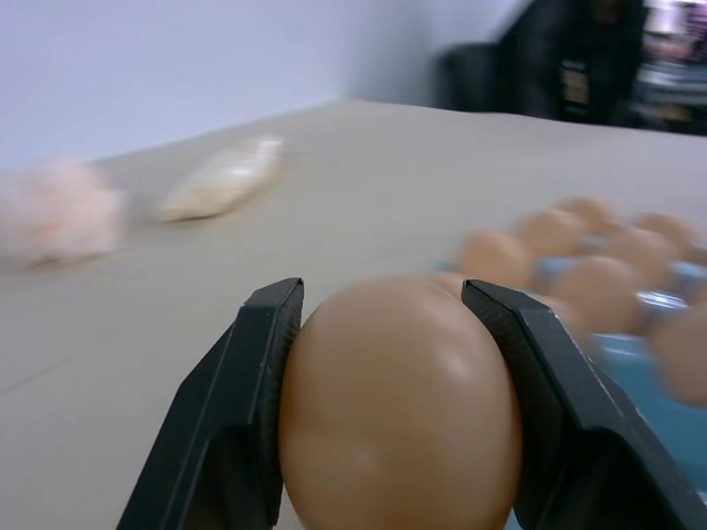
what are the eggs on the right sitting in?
a blue tray or carton
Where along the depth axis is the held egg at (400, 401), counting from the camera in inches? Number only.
2.5
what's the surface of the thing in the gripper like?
smooth and slightly shiny
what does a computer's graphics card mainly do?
it renders the images and video that get shown on the screen.
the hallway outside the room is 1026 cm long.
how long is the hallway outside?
1026 cm
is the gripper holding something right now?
yes, it has an egg between its jaws.
